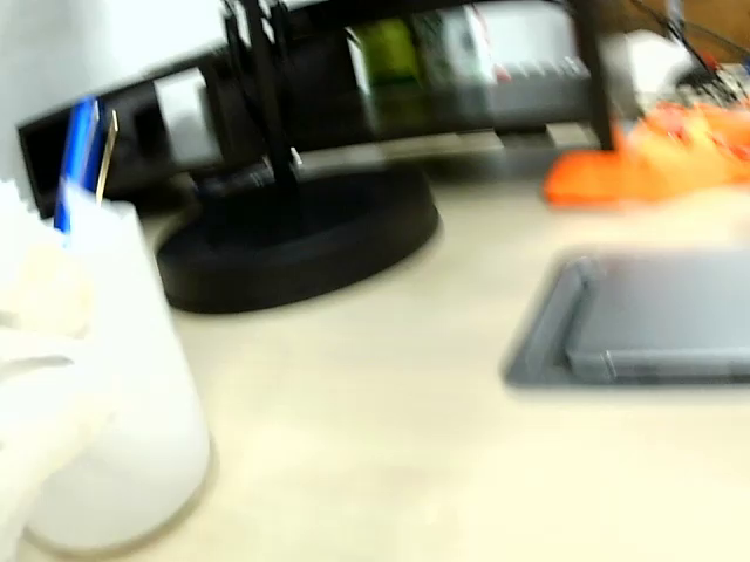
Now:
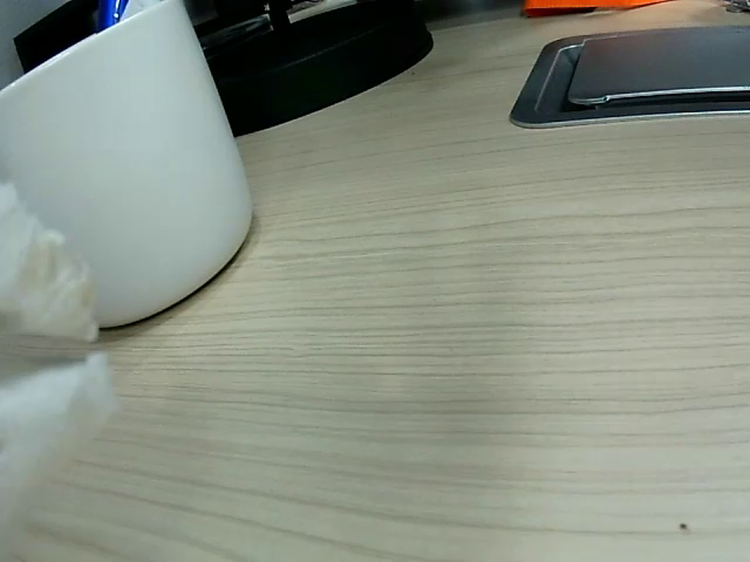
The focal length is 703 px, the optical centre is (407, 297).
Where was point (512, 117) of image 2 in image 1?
[500, 368]
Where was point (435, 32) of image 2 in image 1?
[443, 206]
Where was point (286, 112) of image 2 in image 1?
[270, 302]
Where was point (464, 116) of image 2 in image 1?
[452, 354]
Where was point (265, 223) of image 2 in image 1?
[224, 462]
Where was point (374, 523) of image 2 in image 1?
out of view
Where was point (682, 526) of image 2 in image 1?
out of view
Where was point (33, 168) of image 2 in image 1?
out of view
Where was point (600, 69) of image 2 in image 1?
[609, 304]
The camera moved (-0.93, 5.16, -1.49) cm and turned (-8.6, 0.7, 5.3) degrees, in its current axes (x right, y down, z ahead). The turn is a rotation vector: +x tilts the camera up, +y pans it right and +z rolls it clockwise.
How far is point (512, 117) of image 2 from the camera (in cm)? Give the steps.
Same point in image 1: (500, 368)
Lens distortion: too large to triangulate
Estimated depth ≈ 24.6 cm
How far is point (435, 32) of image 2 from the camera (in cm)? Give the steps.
Same point in image 1: (443, 206)
Lens distortion: too large to triangulate
Estimated depth ≈ 40.8 cm
